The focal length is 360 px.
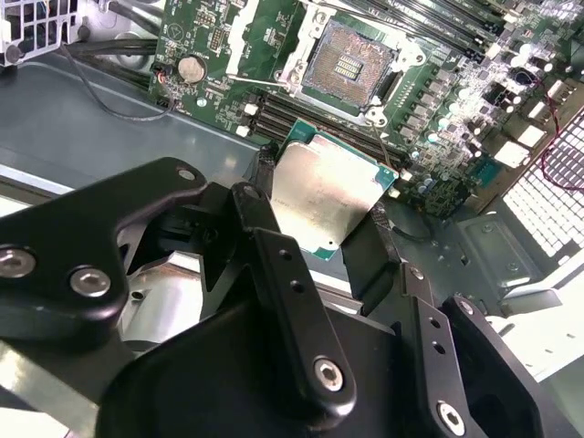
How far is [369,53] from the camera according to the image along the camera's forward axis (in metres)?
0.274

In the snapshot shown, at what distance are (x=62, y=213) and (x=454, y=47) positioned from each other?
11.42 inches

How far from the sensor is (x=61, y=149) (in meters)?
0.217

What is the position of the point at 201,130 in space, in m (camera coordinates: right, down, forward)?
(-0.076, -0.073, 0.307)

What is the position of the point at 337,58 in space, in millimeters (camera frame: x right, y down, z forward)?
(36, -122, 277)

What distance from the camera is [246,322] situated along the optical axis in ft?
0.245

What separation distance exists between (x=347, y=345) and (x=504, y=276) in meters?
0.216

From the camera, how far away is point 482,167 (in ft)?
1.068

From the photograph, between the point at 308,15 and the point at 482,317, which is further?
the point at 308,15

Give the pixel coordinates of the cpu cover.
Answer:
(244, 41)

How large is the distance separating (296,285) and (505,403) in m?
0.062

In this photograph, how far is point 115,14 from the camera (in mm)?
282

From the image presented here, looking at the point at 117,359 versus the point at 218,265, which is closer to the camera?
the point at 117,359

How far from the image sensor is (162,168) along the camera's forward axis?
0.102 m

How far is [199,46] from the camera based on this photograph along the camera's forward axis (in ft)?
0.914

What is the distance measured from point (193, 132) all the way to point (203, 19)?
0.281ft

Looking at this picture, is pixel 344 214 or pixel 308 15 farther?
pixel 308 15

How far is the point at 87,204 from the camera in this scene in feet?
0.252
